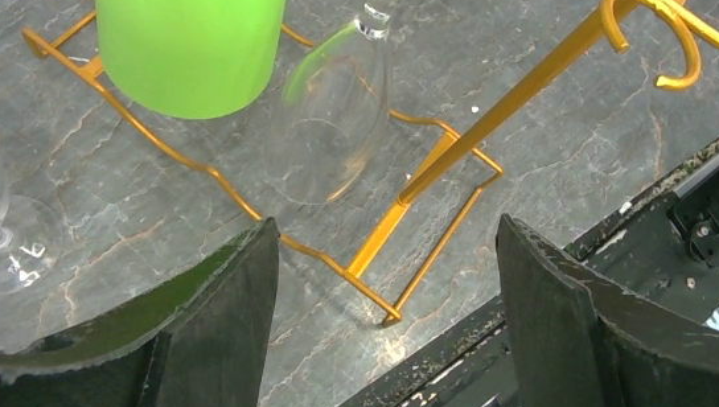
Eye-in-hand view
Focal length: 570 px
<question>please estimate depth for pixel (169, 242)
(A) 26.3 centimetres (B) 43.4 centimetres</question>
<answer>(B)</answer>
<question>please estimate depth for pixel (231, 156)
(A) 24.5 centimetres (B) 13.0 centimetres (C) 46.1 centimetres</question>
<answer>(C)</answer>
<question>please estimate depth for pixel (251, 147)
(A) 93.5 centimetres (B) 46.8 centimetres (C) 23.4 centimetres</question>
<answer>(B)</answer>
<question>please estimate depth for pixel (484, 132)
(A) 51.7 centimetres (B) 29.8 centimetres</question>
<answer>(B)</answer>
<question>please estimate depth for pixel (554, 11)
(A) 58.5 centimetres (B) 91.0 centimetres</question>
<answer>(A)</answer>
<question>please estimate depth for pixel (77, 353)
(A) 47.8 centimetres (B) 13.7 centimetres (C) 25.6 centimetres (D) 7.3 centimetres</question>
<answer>(D)</answer>
